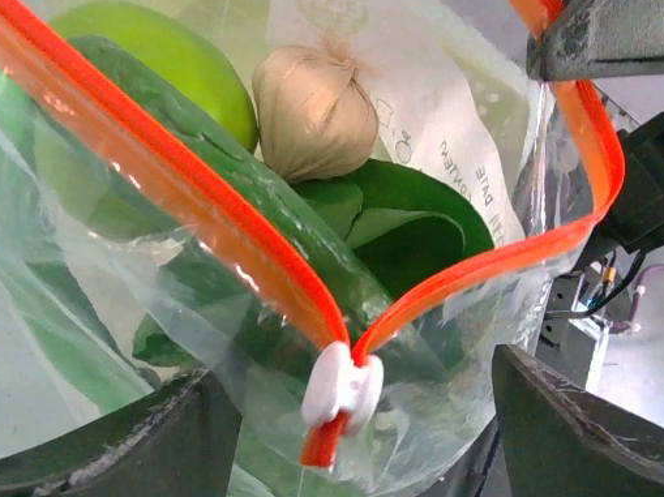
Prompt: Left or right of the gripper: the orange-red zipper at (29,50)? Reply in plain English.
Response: My answer: left.

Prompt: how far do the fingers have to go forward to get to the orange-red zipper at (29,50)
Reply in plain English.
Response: Approx. 0.015 m.

